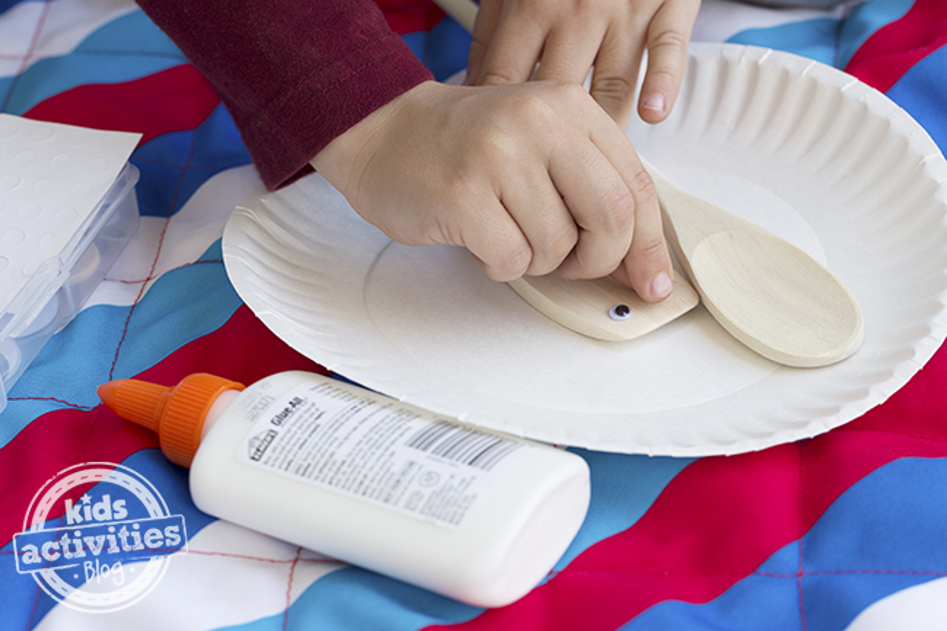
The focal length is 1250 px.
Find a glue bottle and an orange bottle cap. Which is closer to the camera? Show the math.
Glue bottle: at (370, 481), depth ≈ 33.1 cm
Orange bottle cap: at (168, 410), depth ≈ 36.7 cm
Compare the depths: 33.1 < 36.7
Closer: glue bottle
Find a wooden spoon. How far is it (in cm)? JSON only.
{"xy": [761, 281], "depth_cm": 41.0}
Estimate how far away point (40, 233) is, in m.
0.427
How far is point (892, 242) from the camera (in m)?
0.424
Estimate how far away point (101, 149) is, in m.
0.457
